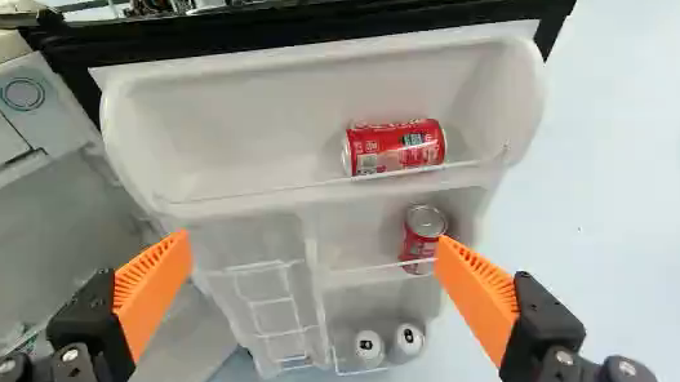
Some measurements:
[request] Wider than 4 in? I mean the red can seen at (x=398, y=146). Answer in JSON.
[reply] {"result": false}
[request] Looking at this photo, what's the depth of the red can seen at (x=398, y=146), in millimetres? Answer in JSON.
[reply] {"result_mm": 310}
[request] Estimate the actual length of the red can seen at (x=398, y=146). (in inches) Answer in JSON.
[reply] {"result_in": 3.8}
